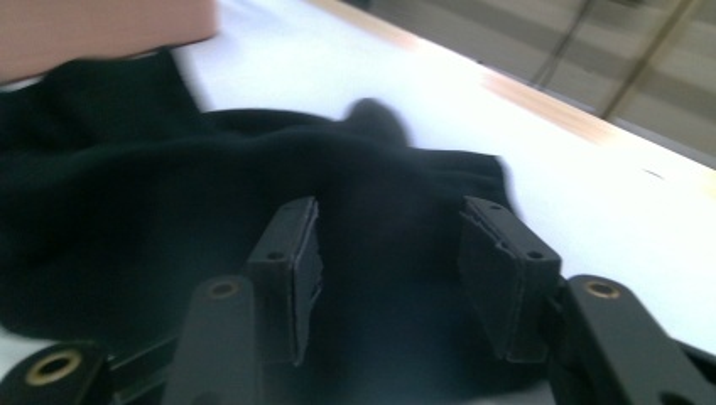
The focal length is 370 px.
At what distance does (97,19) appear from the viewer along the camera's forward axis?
0.296 metres

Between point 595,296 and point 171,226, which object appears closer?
point 595,296

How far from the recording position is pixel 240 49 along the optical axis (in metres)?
0.373

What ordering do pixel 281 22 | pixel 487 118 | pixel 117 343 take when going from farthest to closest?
pixel 281 22, pixel 487 118, pixel 117 343

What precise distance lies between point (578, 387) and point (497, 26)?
1.508 m

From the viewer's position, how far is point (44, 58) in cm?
28.8

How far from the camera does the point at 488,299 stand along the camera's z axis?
8.4cm

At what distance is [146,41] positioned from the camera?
1.097 ft

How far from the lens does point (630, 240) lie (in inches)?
9.84

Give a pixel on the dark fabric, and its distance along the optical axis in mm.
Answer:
[380, 245], 150 mm

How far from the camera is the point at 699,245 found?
25.5 centimetres

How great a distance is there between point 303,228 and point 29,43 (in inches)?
12.85

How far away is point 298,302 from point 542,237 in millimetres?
215

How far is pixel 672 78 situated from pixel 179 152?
1.469 meters

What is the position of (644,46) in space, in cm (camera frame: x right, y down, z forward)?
(88.3, -48.0, 111.6)

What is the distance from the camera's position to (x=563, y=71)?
1.275m

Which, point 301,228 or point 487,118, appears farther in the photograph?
point 487,118

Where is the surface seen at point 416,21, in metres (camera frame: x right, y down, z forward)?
(0.247, -0.751, 1.507)
